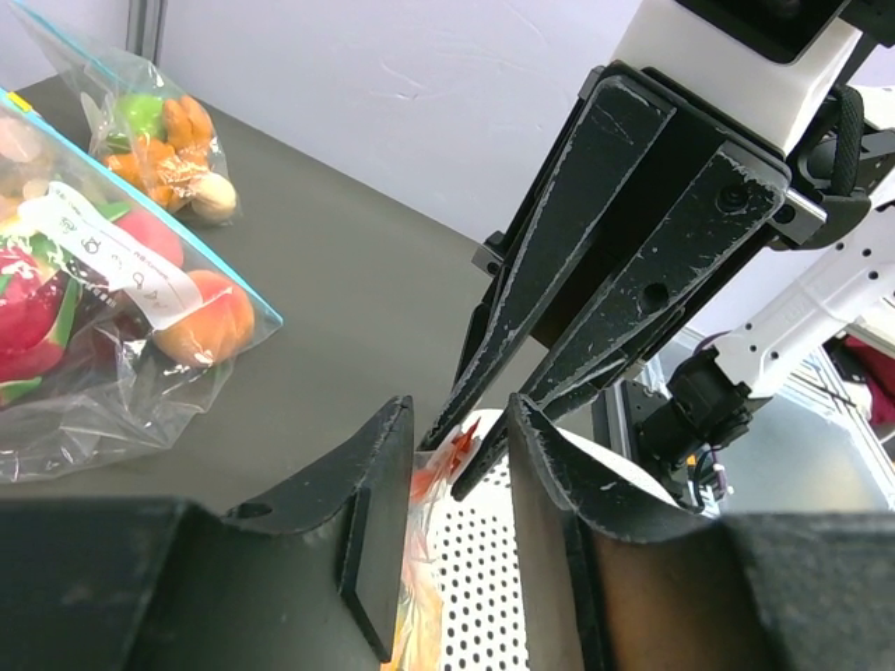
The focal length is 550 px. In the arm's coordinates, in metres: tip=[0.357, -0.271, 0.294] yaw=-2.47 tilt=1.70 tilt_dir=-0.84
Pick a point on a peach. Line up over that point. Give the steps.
Peach: at (213, 334)
Spot straight below the gripper: (441, 432)
Offset right in the image ~ -0.106 m
Offset up in the image ~ 0.202 m
Image right, in the arm's axes = (cos(yaw), sin(yaw)) = (cos(-2.47), sin(-2.47)) = (-0.783, -0.622)
Image up, in the arm's axes = (-sin(yaw), cos(yaw)) = (0.622, -0.783)
Move = offset right * image right + offset up * image up = -0.106 * (-0.783, -0.622) + 0.202 * (0.622, -0.783) = (0.209, -0.092) m
Goal = tip + move = (0.357, -0.271) + (0.209, -0.092) = (0.566, -0.363) m
Distance to move = sqrt(0.209**2 + (-0.092)**2) = 0.228 m
Lined up before moving (within 0.02 m)? 0.228 >= 0.02, so no
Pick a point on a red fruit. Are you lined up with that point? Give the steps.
Red fruit: at (150, 231)
Spot straight below the gripper: (441, 432)
Offset right in the image ~ -0.167 m
Offset up in the image ~ 0.234 m
Image right, in the arm's axes = (cos(yaw), sin(yaw)) = (cos(-2.47), sin(-2.47)) = (-0.783, -0.622)
Image up, in the arm's axes = (-sin(yaw), cos(yaw)) = (0.622, -0.783)
Move = offset right * image right + offset up * image up = -0.167 * (-0.783, -0.622) + 0.234 * (0.622, -0.783) = (0.276, -0.079) m
Goal = tip + move = (0.357, -0.271) + (0.276, -0.079) = (0.633, -0.350) m
Distance to move = sqrt(0.276**2 + (-0.079)**2) = 0.287 m
Lined up (within 0.02 m)? 0.287 >= 0.02, so no
